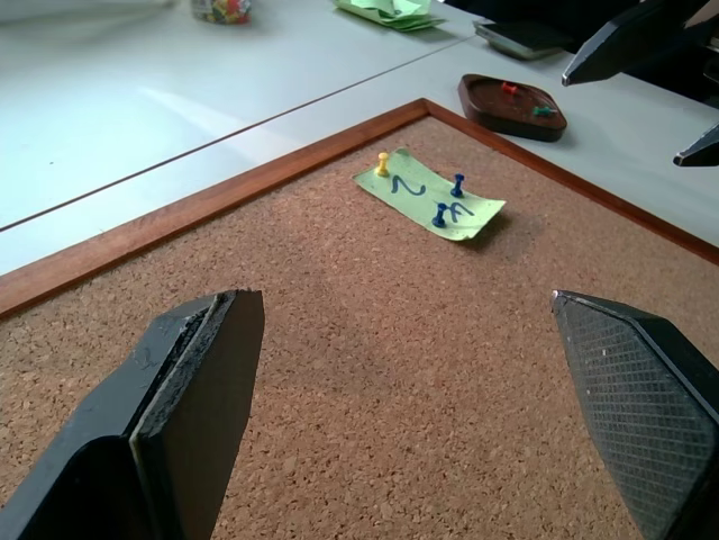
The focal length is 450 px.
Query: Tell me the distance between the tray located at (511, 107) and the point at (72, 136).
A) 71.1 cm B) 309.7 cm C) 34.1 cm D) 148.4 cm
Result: C
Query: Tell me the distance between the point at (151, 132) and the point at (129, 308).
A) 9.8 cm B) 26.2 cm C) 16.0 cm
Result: C
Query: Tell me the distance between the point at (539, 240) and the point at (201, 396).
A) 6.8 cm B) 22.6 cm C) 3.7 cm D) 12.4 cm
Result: B
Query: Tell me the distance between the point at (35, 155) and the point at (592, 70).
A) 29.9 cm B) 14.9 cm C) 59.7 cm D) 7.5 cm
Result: A
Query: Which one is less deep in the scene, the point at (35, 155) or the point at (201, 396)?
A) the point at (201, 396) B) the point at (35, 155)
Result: A
